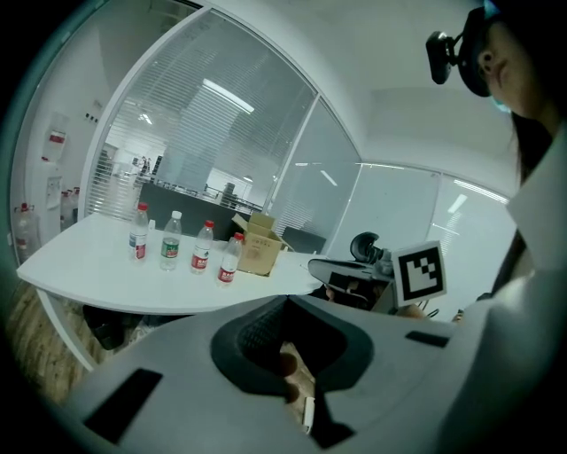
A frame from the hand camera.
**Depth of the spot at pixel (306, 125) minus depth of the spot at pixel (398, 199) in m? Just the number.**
-0.36

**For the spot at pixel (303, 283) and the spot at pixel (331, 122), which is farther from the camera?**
spot at pixel (331, 122)

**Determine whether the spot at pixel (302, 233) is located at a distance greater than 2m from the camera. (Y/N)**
N

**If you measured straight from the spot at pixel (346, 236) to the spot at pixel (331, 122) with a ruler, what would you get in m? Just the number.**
1.49

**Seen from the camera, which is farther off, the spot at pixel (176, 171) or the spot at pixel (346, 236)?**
spot at pixel (346, 236)

